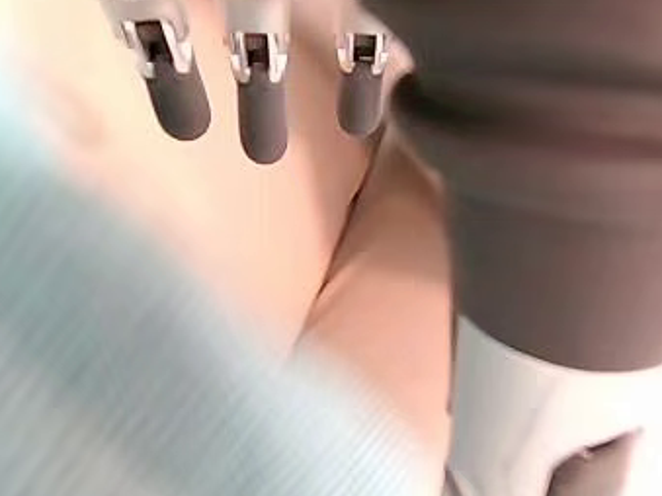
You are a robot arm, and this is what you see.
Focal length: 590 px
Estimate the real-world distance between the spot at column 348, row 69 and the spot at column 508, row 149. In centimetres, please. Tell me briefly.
approx 11.8 centimeters

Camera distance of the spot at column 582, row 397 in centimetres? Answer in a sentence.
The spot at column 582, row 397 sits about 6.1 centimeters away.

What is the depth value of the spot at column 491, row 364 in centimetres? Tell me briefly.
Somewhere near 6.4 centimeters.

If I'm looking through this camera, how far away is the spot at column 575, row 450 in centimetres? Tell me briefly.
Maybe 6.3 centimeters.

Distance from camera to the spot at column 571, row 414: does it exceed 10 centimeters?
no

